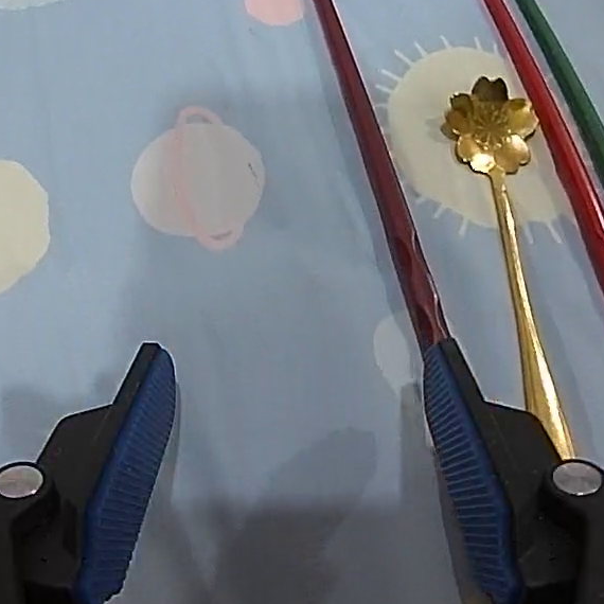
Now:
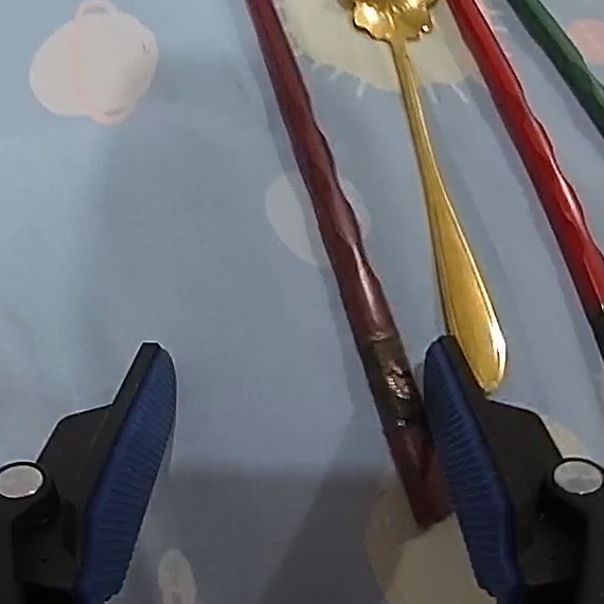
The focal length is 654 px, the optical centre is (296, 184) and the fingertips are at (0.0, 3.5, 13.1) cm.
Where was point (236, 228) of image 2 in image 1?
[344, 371]
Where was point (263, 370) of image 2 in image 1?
[362, 503]
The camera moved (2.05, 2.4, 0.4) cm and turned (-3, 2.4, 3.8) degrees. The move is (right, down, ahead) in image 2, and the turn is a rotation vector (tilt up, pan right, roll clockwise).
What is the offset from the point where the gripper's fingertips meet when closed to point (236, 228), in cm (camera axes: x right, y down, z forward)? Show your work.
In image 1: (344, 371)
Lens distortion: small
Without the rotation = (344, 371) rotated by (3, -2.4, -3.8) degrees = (327, 331)
Disparity in y = 331 - 228 = 103 px
Pixels from centre = 331 - 184 = 147 px
Depth = (focal length · move down - pixels from centre · move ahead) / disparity = (654 · 2.4 - 147 · 0.4) / 103 = (1569.6 - 58.8) / 103 = 1510.8 / 103 = 14.7 cm
Right of the camera = (x - centre x) · depth / focal length = (236 - 296) · 14.7 / 654 = -1.3 cm
Down from the camera = (y - centre y) · depth / focal length = (228 - 184) · 14.7 / 654 = 1.0 cm
From the fingertips = (right, down, depth) - fingertips = (-1.3, 1.0, 14.7) - (0.0, 3.5, 13.1) = (-1.3, -2.5, 1.6) cm
Would closing now pinch that exact spot? no
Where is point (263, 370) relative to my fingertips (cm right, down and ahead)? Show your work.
In image 1: (362, 503)
Lens distortion: too large to triangulate
Depth by eye ≈ 12.9 cm
Right of the camera = (x - centre x) · depth / focal length = (263 - 296) · 12.9 / 654 = -0.7 cm
Down from the camera = (y - centre y) · depth / focal length = (370 - 184) · 12.9 / 654 = 3.7 cm
From the fingertips = (right, down, depth) - fingertips = (-0.7, 3.7, 12.9) - (0.0, 3.5, 13.1) = (-0.7, 0.2, -0.2) cm
Would closing now pinch that exact spot? yes
